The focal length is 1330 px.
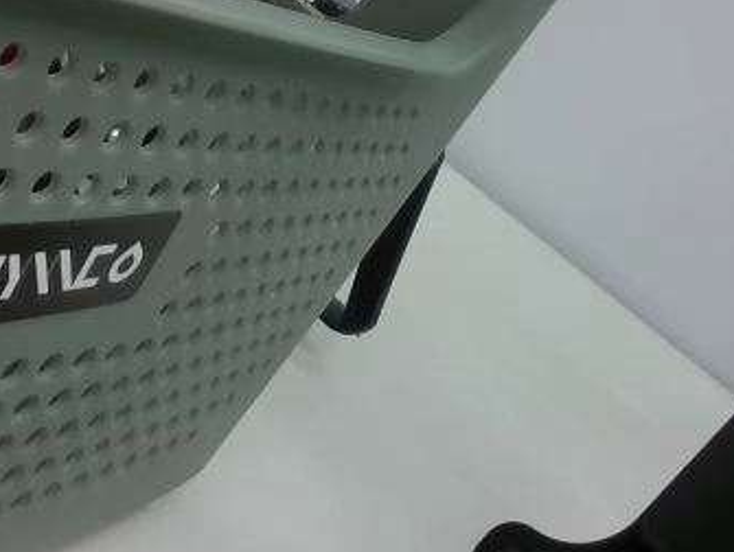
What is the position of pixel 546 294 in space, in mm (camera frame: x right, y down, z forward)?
(111, 12, 834)

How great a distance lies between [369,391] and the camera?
542 millimetres

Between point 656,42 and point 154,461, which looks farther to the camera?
point 656,42

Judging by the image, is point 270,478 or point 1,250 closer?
point 1,250

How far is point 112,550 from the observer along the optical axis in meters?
0.351

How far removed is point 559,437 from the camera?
2.071ft

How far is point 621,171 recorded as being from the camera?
944 millimetres

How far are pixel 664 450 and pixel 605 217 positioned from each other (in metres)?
0.273

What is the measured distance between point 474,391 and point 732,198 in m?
0.369

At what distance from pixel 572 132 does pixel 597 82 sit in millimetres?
39

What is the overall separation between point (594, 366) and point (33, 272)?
57.7 cm

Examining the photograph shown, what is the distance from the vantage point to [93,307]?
0.808ft

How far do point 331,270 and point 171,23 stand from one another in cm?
15.9

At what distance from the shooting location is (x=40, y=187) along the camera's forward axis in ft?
0.688

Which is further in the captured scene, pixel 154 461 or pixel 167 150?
pixel 154 461

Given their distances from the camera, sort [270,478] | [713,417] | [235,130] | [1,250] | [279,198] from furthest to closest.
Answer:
1. [713,417]
2. [270,478]
3. [279,198]
4. [235,130]
5. [1,250]

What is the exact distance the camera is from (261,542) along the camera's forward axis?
398 mm

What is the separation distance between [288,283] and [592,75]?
662 mm

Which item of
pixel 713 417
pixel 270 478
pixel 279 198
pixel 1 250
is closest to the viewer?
pixel 1 250

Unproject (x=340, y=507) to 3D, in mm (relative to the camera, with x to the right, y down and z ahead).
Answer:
(-9, 78, 446)

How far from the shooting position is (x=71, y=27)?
18.7 cm

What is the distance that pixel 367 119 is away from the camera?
0.291 m

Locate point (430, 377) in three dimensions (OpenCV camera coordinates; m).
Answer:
(0.028, 0.045, 0.595)
